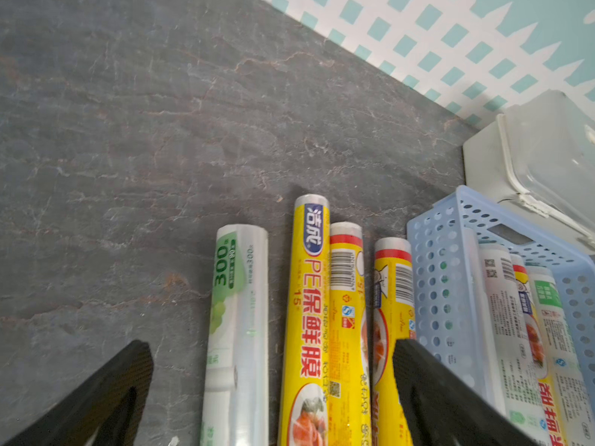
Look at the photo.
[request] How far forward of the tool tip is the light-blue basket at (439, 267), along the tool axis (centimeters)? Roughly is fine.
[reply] roughly 16 centimeters
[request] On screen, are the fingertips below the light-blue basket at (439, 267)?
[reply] yes
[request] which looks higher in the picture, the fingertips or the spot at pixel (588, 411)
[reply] the fingertips
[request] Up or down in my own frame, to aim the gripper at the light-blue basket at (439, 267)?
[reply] down
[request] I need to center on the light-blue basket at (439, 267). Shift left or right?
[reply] right
